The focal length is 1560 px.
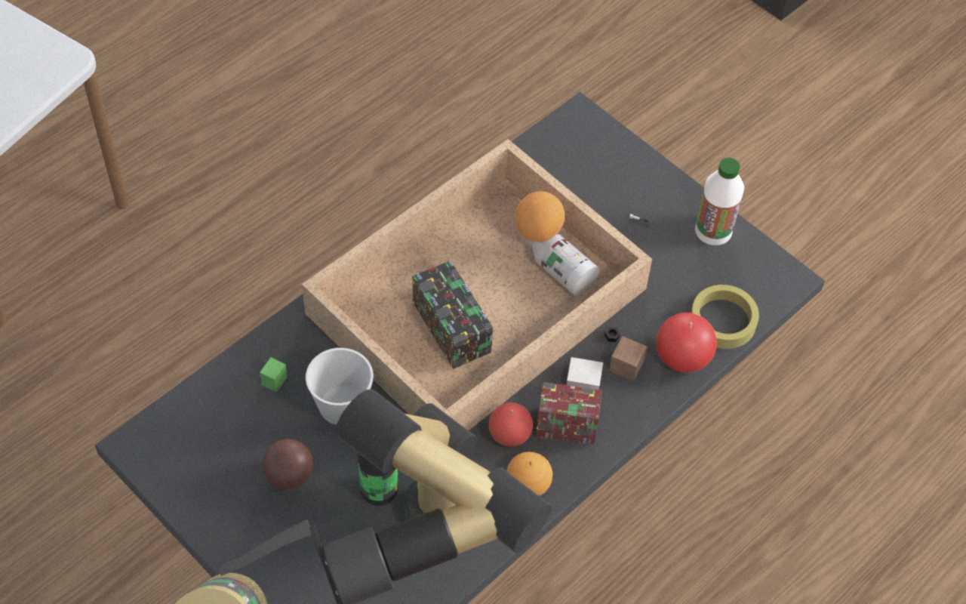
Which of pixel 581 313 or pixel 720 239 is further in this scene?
pixel 720 239

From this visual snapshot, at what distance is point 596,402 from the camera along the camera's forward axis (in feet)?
6.921

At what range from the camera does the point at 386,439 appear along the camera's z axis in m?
1.712

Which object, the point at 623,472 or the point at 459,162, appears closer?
the point at 623,472

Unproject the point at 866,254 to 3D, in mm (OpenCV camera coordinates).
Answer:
(839, -105, 3428)

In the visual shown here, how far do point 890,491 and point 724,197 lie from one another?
3.575ft

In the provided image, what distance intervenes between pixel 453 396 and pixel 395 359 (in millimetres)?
103

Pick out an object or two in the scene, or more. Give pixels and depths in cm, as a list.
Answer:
- cup (337, 380): 218.1 cm
- ball (287, 463): 205.2 cm

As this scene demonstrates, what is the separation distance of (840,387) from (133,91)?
1731 mm

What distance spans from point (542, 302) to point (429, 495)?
0.406 metres

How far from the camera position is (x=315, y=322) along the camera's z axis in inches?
88.46

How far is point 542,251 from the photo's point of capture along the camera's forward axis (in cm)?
227.8

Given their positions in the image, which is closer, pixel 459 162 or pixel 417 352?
pixel 417 352

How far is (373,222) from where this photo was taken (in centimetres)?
343.7

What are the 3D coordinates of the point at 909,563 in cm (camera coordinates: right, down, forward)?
(82.0, 50.3, 301.2)

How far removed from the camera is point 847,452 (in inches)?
123.86

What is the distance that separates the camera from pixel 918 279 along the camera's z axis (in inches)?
133.59

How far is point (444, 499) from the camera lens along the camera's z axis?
2.007 meters
